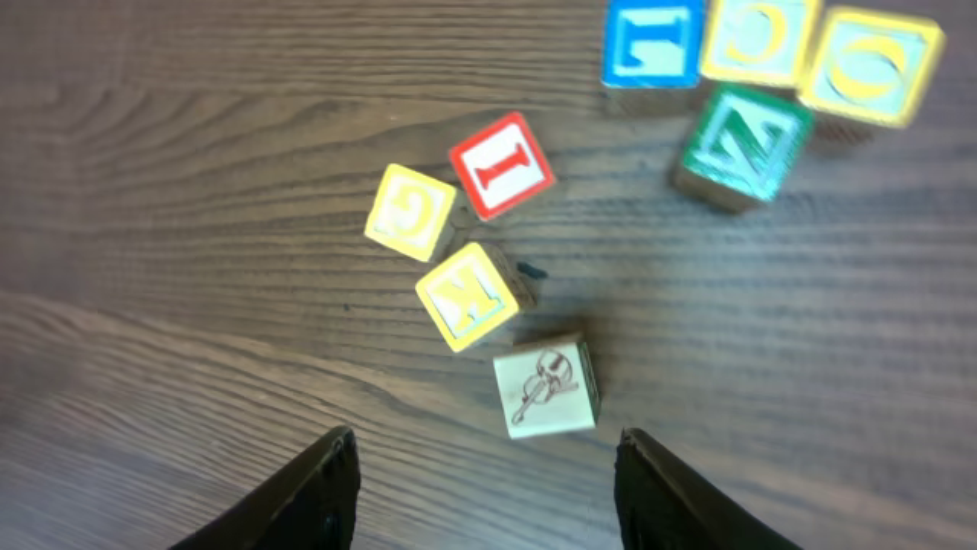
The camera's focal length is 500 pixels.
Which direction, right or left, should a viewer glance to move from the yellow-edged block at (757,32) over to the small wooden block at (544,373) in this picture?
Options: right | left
left
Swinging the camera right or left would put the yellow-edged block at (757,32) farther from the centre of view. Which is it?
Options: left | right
left
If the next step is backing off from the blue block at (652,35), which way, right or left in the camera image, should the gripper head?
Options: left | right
left
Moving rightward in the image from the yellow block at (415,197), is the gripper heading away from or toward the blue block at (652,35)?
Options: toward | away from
toward
